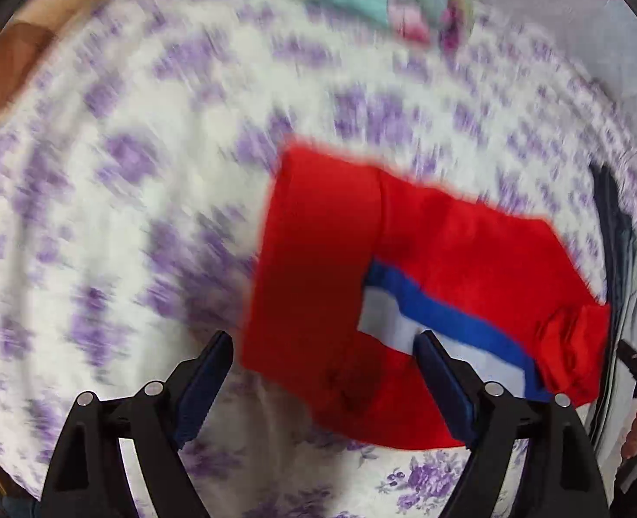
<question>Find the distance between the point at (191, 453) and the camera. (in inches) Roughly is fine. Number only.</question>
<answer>4</answer>
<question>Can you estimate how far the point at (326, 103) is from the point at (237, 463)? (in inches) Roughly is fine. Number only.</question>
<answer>9</answer>
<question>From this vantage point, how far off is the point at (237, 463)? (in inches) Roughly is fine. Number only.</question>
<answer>4</answer>
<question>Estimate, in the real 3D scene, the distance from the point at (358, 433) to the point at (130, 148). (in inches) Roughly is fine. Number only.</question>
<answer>8</answer>
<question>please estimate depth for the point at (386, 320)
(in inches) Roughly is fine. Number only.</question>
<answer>5</answer>
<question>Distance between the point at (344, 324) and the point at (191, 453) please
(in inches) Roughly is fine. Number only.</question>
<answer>4</answer>
